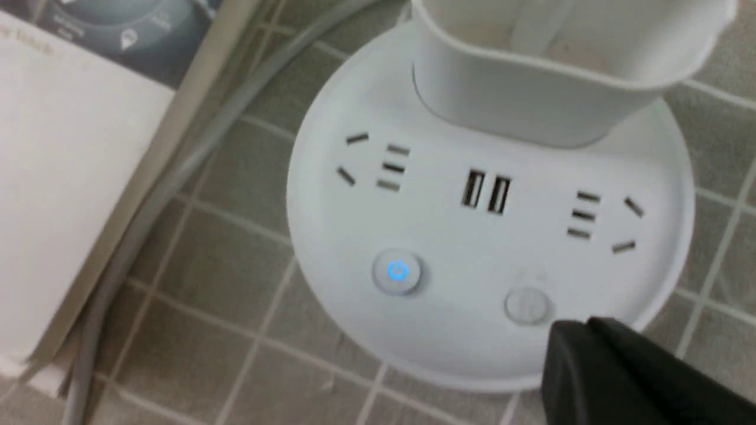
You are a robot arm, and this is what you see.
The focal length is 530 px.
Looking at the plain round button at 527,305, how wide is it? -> 1.4 cm.
